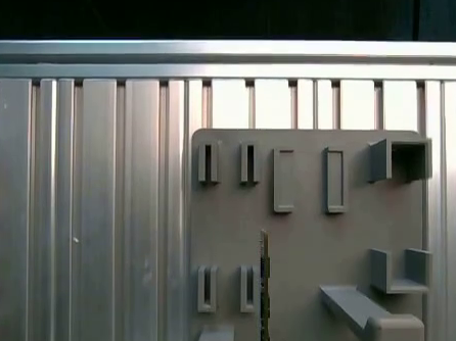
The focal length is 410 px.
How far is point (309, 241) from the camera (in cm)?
36.2
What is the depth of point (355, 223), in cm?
36.3
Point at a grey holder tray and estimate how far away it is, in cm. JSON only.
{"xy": [335, 195], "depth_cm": 35.4}
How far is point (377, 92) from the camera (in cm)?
37.6
